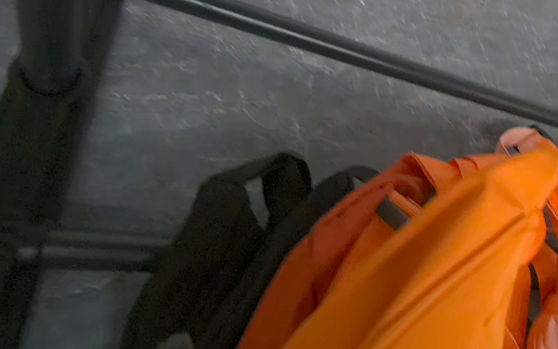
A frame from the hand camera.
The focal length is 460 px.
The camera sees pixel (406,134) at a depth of 38.2 cm.
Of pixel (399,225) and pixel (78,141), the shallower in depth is pixel (399,225).
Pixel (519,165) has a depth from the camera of 20.8 cm.
